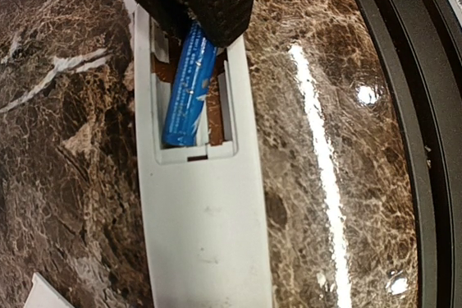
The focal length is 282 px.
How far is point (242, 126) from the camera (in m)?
0.076
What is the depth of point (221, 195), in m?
0.077
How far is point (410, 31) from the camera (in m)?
0.088
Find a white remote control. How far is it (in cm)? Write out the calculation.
Pixel: (207, 241)
Edges: (141, 202), (263, 192)
Size in pixels = √((263 − 141)² + (202 − 192)²) = 122 px
Physical size ≈ 3.4 cm
Depth = focal length × physical size / size in pixels = 282 × 3.4 / 122 = 7.9 cm
